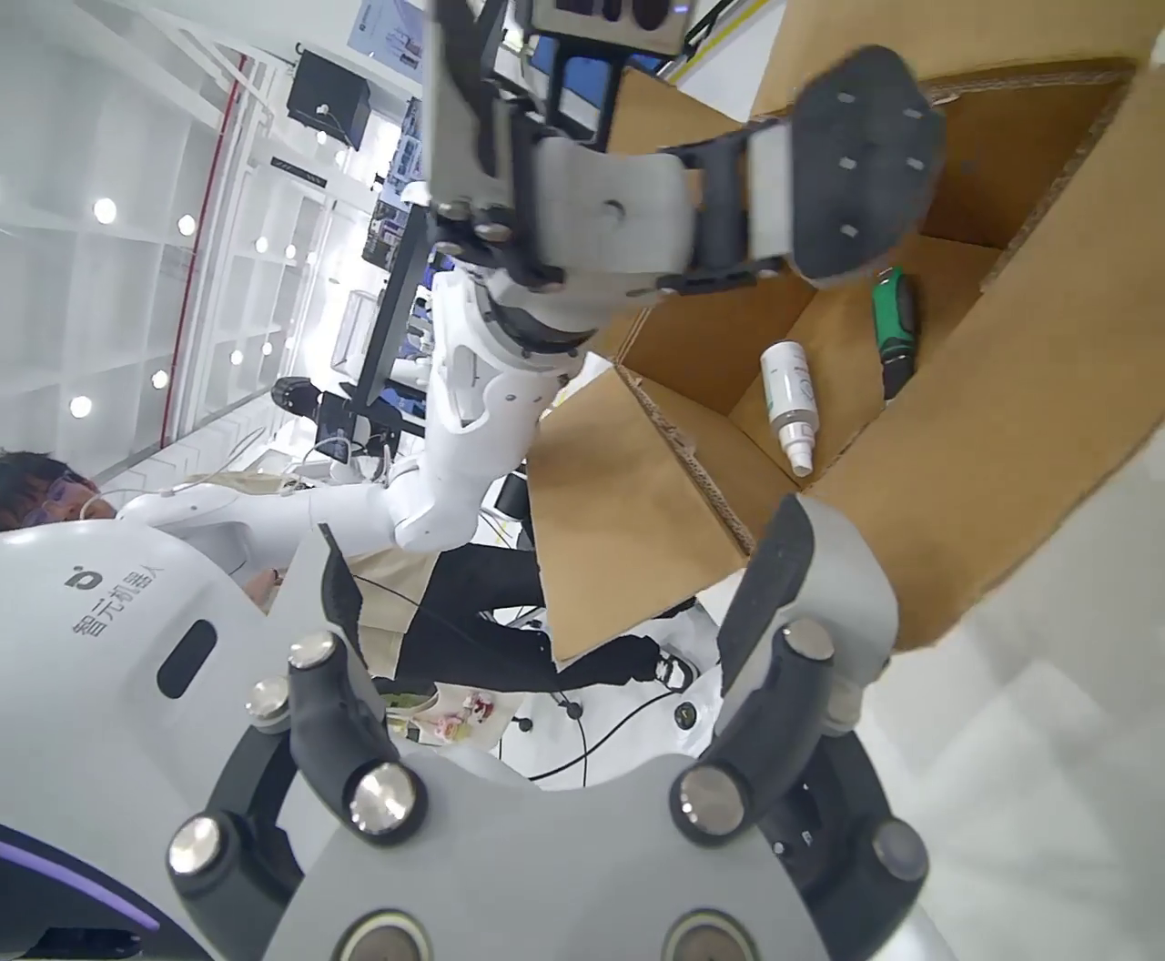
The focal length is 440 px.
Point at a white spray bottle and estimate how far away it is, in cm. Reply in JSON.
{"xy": [789, 399], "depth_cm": 39.3}
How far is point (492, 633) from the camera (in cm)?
105.1
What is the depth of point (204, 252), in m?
4.005
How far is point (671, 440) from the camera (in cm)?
33.2
